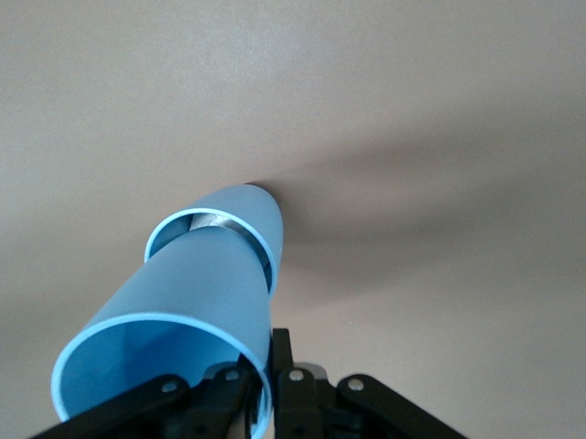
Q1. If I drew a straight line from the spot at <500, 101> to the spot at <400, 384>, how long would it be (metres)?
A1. About 0.269 meters

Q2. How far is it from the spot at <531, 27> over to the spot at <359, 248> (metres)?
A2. About 0.198 meters

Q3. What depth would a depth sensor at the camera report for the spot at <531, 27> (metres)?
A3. About 0.237 meters

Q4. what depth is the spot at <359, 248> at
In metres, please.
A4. About 0.304 meters

